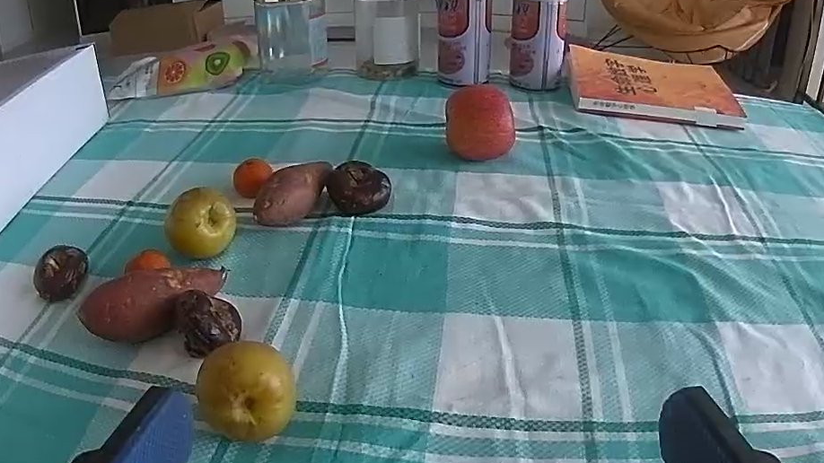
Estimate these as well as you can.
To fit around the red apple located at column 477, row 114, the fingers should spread 2.2 inches.
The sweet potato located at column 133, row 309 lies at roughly 11.1 inches from the camera.
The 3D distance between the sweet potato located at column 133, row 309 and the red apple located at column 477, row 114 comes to 11.9 inches.
